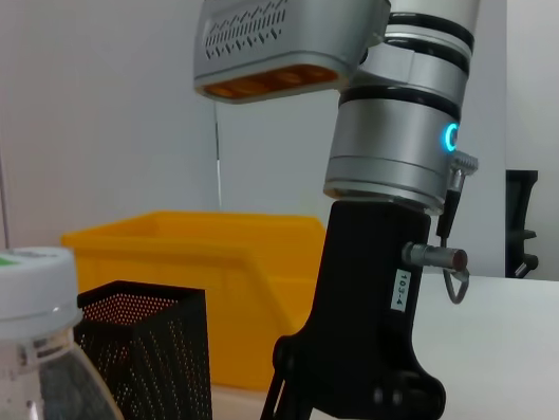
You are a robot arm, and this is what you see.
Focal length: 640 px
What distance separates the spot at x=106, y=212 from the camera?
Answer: 73 cm.
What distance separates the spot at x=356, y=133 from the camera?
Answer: 30 cm.
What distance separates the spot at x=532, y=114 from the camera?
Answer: 221 cm.
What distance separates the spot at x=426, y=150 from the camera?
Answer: 29 cm.
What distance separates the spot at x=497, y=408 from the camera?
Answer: 47 cm.
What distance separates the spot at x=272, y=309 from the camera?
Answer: 47 cm.
